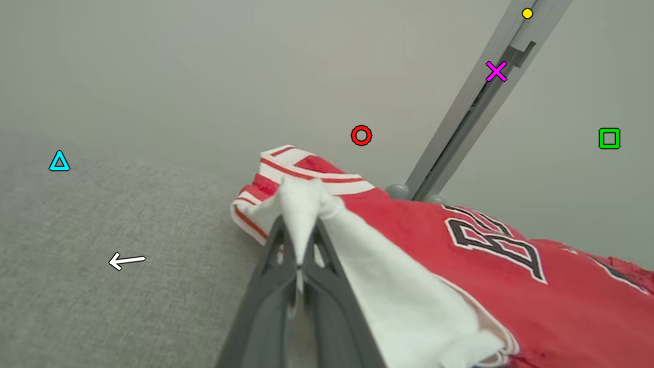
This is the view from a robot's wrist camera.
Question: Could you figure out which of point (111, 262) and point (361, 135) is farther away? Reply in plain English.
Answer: My answer is point (361, 135).

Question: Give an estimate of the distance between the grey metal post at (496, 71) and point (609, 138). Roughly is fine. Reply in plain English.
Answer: Around 23 centimeters.

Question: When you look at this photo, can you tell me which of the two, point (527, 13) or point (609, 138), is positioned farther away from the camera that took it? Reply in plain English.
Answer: The more distant is point (609, 138).

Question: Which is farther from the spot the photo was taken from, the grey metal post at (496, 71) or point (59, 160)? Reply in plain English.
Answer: The grey metal post at (496, 71), I'd say.

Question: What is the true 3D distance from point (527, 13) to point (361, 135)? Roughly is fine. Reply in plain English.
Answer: Roughly 28 centimeters in a straight line.

